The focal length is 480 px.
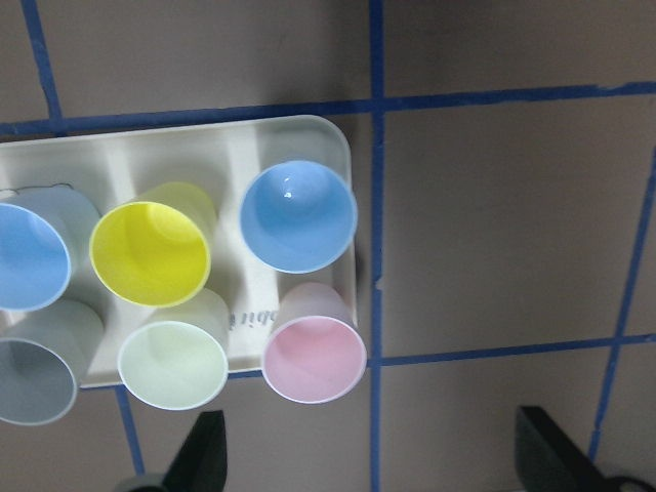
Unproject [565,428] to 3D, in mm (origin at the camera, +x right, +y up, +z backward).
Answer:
(247, -191, -500)

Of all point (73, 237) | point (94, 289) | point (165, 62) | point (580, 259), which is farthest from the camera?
point (580, 259)

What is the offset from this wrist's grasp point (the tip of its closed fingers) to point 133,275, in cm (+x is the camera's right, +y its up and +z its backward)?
(-15.0, 3.8, -17.2)

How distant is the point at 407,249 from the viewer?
411mm

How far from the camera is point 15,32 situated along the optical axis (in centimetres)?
32.6

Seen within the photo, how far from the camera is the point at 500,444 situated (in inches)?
19.70

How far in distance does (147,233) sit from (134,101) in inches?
3.81

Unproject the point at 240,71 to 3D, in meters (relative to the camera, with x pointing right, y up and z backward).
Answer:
(-0.066, 0.129, -0.347)

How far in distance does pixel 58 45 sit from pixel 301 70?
17.0cm

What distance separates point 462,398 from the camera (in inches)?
18.67

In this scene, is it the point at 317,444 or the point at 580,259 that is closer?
the point at 580,259

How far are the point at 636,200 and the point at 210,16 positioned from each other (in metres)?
0.377

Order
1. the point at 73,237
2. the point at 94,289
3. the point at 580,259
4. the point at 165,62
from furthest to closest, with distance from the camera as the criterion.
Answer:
the point at 580,259
the point at 94,289
the point at 165,62
the point at 73,237

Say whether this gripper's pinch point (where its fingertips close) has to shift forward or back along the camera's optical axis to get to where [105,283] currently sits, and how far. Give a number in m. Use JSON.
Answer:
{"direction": "forward", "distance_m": 0.149}

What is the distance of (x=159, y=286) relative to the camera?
0.336 m

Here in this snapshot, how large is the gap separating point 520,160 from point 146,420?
0.412 meters

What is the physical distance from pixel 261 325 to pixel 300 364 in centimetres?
5.6

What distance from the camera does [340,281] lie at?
1.356 feet

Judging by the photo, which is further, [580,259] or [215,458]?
[580,259]

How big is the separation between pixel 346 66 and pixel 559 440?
29.8 centimetres

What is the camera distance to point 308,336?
406mm

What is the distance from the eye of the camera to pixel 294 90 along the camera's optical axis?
0.356m

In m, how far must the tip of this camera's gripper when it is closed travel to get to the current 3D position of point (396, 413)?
0.337

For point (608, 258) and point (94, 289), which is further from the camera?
point (608, 258)

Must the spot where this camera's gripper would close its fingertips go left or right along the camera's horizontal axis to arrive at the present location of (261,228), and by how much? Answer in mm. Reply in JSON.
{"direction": "left", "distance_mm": 62}

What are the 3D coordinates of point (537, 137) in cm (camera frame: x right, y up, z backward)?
(16.7, 8.9, -38.4)

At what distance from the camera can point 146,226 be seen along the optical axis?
0.356m
